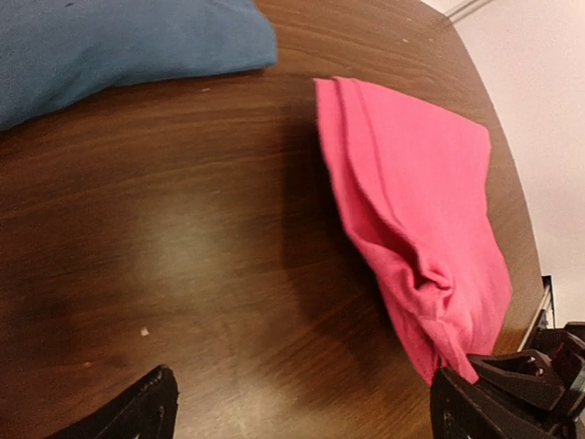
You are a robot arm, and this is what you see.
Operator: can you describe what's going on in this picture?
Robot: a dark brown wooden surface is seen from above with some fabric lying on it. black gripper parts reach in from the bottom of the picture, and there's a pale area along the right side.
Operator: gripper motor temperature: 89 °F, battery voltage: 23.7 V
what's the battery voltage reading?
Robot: 23.7 V
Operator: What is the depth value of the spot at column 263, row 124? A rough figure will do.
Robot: Depth: 216 millimeters.
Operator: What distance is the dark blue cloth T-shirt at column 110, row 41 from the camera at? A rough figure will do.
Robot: 131 millimeters or so.
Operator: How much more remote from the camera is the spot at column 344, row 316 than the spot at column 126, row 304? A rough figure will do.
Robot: About 77 millimeters further away.
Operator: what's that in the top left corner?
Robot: it's a piece of blue fabric, only partly in view.
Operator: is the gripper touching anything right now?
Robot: yeah, the finger on the right is touching a bright pink piece of cloth.
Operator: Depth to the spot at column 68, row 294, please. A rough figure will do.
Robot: 129 millimeters.
